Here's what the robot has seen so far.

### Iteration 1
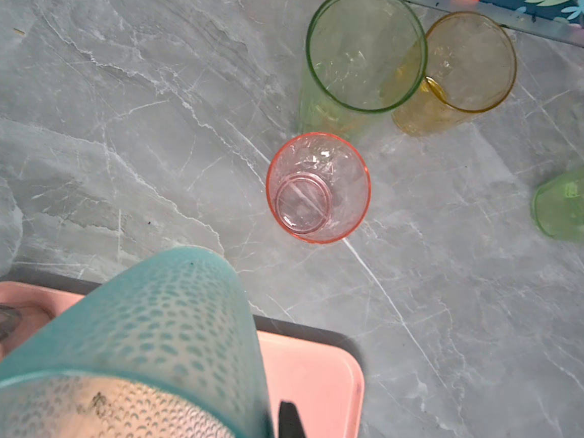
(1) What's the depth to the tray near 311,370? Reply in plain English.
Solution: Roughly 33.9 cm.
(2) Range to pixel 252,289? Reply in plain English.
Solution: It's about 34.4 cm away.

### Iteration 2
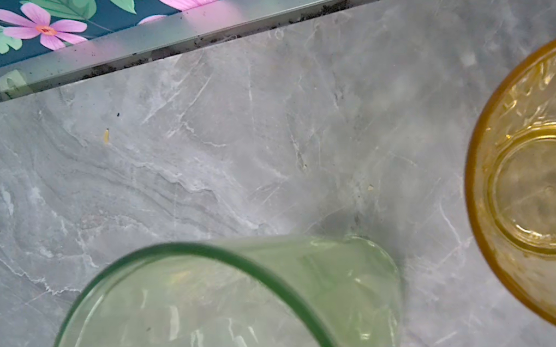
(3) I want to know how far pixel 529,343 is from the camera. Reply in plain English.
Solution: I'd estimate 16.2 cm.
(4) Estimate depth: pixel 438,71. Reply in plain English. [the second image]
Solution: Pixel 438,71 sits about 19.4 cm away.
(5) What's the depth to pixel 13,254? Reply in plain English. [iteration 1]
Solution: It's roughly 31.6 cm from the lens.
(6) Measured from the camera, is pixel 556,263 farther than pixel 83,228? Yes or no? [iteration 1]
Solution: yes
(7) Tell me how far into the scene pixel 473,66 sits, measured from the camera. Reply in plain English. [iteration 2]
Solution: The depth is 18.6 cm.
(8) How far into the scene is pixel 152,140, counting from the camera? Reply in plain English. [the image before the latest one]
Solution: Somewhere near 34.7 cm.
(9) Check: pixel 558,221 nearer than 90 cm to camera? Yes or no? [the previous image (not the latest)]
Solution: yes
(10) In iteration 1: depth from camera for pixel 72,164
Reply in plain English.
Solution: The depth is 33.3 cm.
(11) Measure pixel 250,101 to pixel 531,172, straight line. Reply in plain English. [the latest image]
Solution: Straight line: 16.8 cm.
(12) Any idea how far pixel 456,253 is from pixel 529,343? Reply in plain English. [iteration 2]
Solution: 5.4 cm or so.
